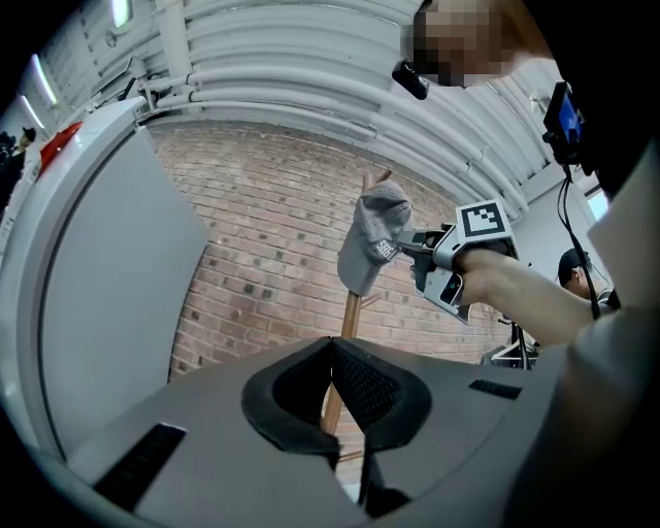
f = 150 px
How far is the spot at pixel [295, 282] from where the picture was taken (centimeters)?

Measured from the camera, the spot at pixel [295, 282] is 64.8 cm away.

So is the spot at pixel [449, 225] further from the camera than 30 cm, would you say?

No

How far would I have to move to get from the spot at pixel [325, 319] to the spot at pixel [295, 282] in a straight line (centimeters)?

The distance separating the spot at pixel [325, 319] and the spot at pixel [295, 282] is roughly 20.1 cm.

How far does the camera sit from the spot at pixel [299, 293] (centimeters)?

Along the camera's viewing axis, the spot at pixel [299, 293] is 63.7 cm out.

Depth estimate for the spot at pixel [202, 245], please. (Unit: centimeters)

The distance from the camera to the spot at pixel [202, 245] is 52.2 cm.

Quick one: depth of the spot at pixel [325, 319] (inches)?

Measured from the camera, the spot at pixel [325, 319] is 24.8 in away.

